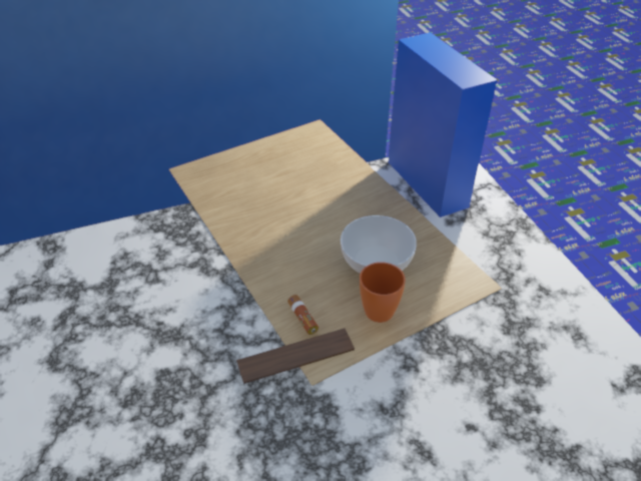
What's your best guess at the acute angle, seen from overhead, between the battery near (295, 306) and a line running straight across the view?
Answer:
Around 62 deg
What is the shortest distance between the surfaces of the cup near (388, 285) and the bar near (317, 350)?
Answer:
Around 2.9 cm
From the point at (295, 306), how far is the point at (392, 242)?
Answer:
Around 15.5 cm
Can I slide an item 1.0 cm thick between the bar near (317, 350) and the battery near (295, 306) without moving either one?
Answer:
No
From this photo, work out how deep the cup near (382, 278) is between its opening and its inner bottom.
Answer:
Around 5.2 cm
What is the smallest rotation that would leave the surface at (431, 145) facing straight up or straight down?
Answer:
Around 90 deg
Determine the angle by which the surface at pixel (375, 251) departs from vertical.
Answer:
Around 89 deg
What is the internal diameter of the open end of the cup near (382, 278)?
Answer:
Around 4.5 cm
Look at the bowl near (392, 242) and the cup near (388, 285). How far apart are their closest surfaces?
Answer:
Around 0.6 cm
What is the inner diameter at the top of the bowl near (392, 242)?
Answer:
Around 8.6 cm
